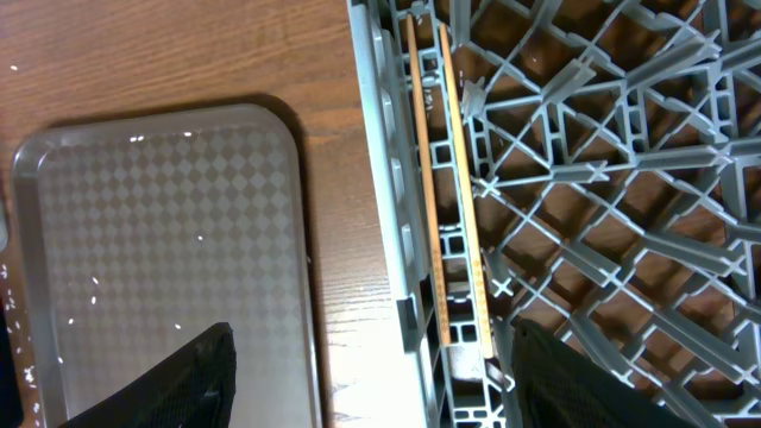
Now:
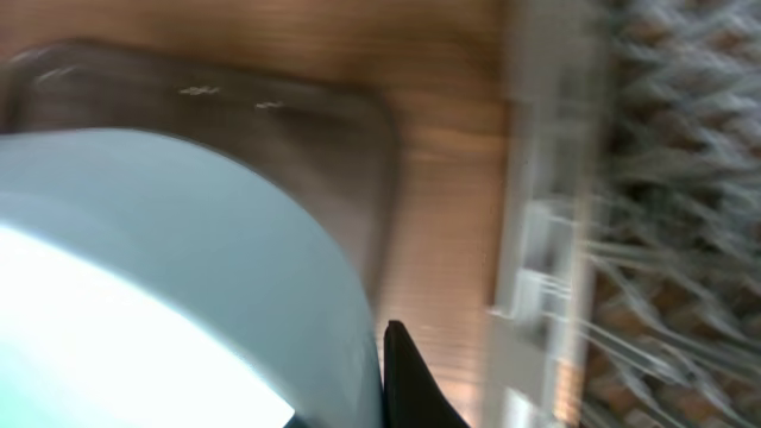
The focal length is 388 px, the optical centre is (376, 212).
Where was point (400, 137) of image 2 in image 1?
[294, 129]
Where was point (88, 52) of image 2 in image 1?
[59, 133]
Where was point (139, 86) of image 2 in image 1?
[98, 147]
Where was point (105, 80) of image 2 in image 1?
[76, 150]
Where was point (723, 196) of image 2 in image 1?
[612, 95]
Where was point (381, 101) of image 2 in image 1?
[271, 102]
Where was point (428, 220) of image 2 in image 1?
[338, 195]
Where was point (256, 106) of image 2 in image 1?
[180, 137]
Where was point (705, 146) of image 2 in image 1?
[581, 48]
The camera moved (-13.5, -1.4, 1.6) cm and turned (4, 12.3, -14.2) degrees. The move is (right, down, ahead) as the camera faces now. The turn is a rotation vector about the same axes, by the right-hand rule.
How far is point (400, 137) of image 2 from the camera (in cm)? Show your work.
Same point in image 1: (294, 129)
Lens distortion: small
With the camera's turn undone = (294, 129) rotated by (-4, -12.3, 14.2) degrees = (226, 123)
Disparity in x = 226 - 400 = -174 px
Pixels from centre = 226 - 376 = -150 px
Depth = (focal length * move right - pixels from centre * move ahead) / disparity = (388 * (-13.5) - (-150) * 1.6) / (-174) = (-5238 - (-240)) / (-174) = -4998 / (-174) = 28.7 cm
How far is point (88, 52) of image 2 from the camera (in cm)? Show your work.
Same point in image 1: (59, 133)
Lens distortion: small
With the camera's turn undone = (59, 133) rotated by (-4, -12.3, 14.2) degrees = (-66, 44)
Disparity in x = -66 - 88 = -154 px
Pixels from centre = -66 - 376 = -442 px
Depth = (focal length * move right - pixels from centre * move ahead) / disparity = (388 * (-13.5) - (-442) * 1.6) / (-154) = (-5238 - (-707.2)) / (-154) = -4530.8 / (-154) = 29.4 cm
